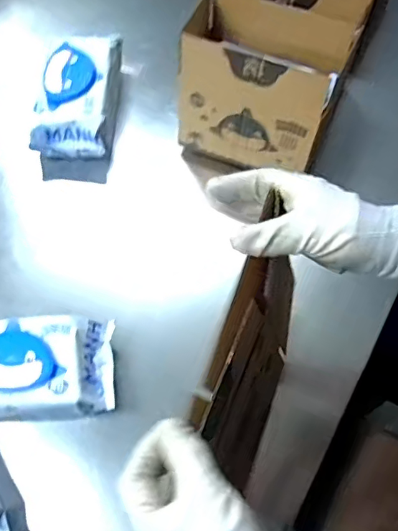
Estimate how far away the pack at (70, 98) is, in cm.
73.0
